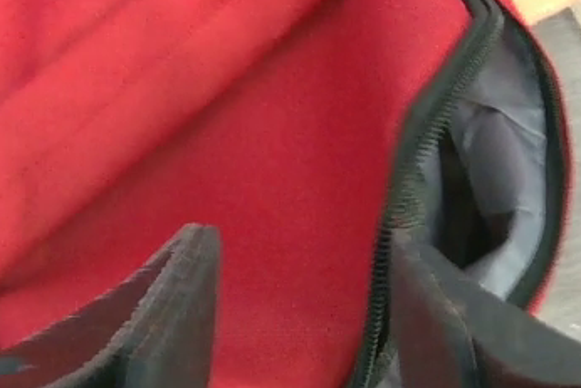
Work out how far left or right the red fabric seen at (x=54, y=57) is from the claw. Tell me briefly. Approximately 10.7 cm left.
After going 7 cm forward, am I still short of the red fabric seen at (x=54, y=57)? yes
